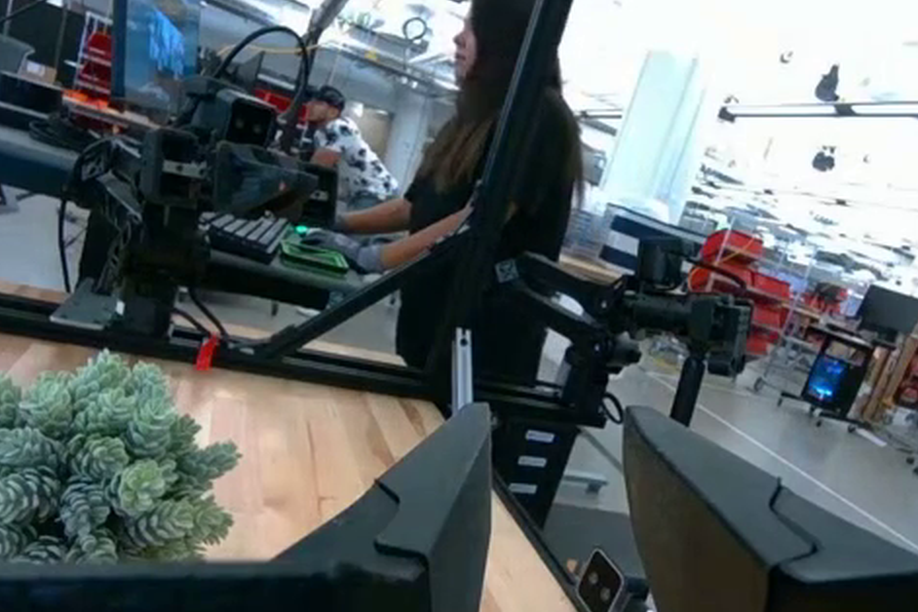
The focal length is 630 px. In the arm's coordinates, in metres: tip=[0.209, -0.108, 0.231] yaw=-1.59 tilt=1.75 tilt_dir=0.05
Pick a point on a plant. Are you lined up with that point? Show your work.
Plant: at (57, 472)
Where the gripper would land if it went straight down: below the image
Error right in the image ≈ -0.170 m
Error up in the image ≈ 0.150 m
Image right, in the arm's axes = (cos(yaw), sin(yaw)) = (cos(-1.59), sin(-1.59)) = (-0.019, -1.000)
Image up, in the arm's axes = (-sin(yaw), cos(yaw)) = (1.000, -0.019)
Move = error right × image right + error up × image up = -0.170 × (-0.019, -1.000) + 0.150 × (1.000, -0.019) = (0.153, 0.167) m
Goal = tip + move = (0.209, -0.108) + (0.153, 0.167) = (0.362, 0.059) m
Distance to move = √(0.153² + 0.167²) = 0.226 m
Lined up (within 0.02 m)? 0.226 ≥ 0.02, so no
